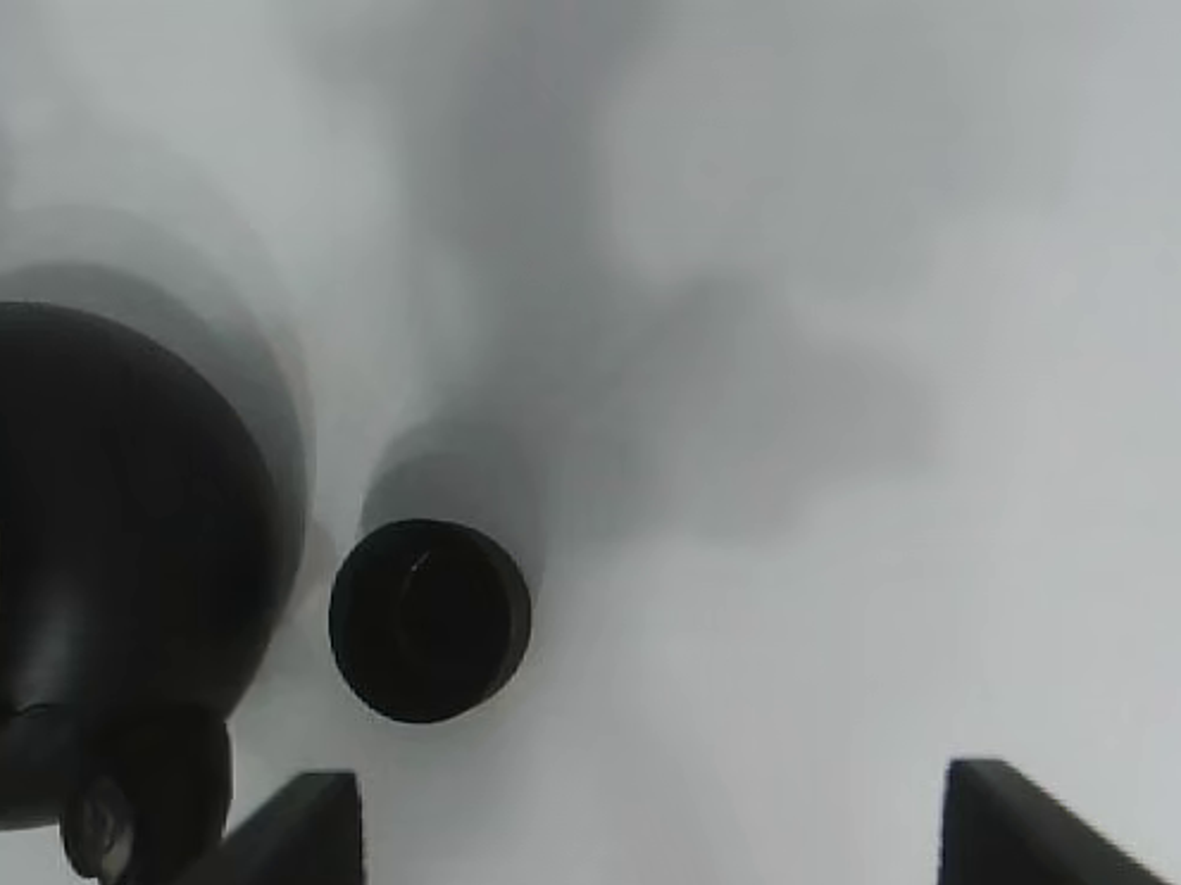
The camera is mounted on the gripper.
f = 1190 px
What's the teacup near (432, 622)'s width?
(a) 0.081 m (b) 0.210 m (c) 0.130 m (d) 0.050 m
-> d
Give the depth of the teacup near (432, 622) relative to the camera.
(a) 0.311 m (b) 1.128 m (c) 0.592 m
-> a
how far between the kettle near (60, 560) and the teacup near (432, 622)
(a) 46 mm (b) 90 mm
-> b
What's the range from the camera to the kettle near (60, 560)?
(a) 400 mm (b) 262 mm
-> b
